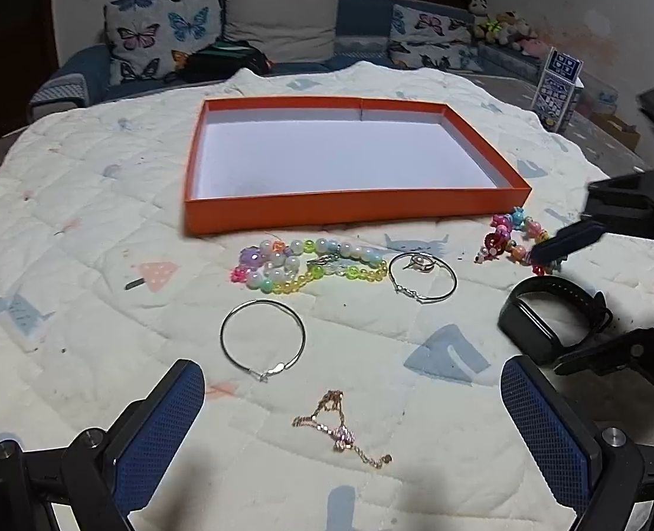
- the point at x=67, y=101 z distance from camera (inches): 37.5
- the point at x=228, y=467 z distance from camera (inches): 5.9
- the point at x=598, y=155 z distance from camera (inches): 18.5
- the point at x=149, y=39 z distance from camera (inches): 52.3
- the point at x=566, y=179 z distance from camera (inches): 14.2
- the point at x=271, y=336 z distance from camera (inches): 8.0
